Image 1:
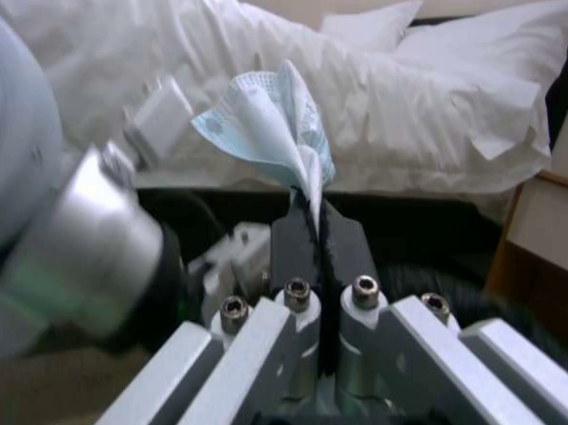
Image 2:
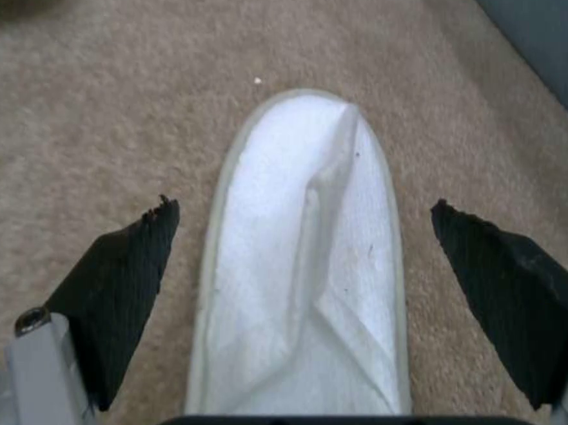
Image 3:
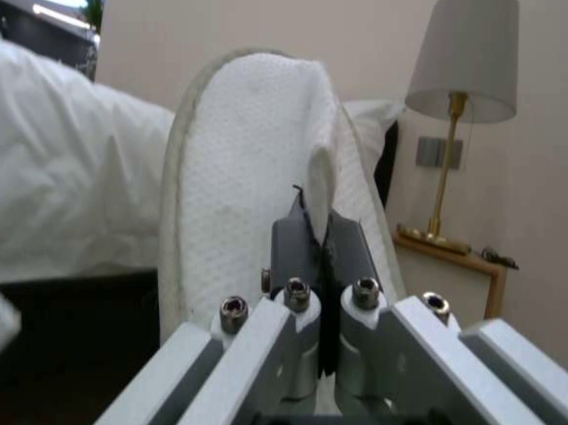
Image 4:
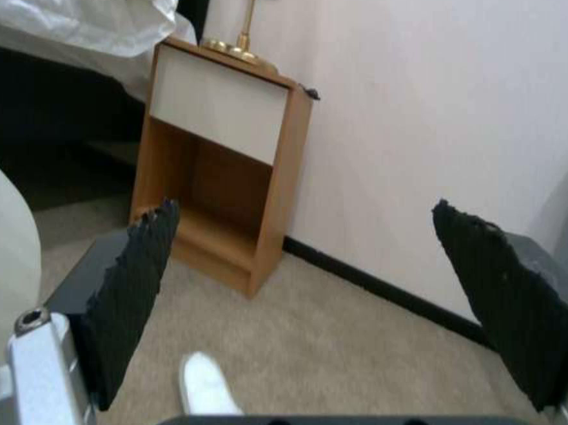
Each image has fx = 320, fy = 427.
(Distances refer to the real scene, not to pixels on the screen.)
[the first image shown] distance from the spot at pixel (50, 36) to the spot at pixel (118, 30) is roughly 7.4 cm
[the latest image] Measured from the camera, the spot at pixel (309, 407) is 59.2 cm away.
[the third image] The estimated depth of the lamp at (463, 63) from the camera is 89.9 cm.
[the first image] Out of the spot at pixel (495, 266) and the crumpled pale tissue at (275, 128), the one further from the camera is the spot at pixel (495, 266).
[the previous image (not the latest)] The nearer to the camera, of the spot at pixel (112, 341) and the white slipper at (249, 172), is the white slipper at (249, 172).
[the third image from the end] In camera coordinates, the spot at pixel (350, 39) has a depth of 35.9 cm.
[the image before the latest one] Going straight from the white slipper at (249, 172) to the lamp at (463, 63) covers 96.3 cm.
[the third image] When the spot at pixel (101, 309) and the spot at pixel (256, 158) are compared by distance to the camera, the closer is the spot at pixel (256, 158).
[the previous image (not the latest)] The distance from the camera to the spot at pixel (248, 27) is 204.4 cm.
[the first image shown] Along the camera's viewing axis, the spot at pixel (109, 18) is 39.2 cm out.
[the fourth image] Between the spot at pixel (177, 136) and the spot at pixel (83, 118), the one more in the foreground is the spot at pixel (83, 118).
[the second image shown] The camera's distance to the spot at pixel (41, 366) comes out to 5.9 cm.
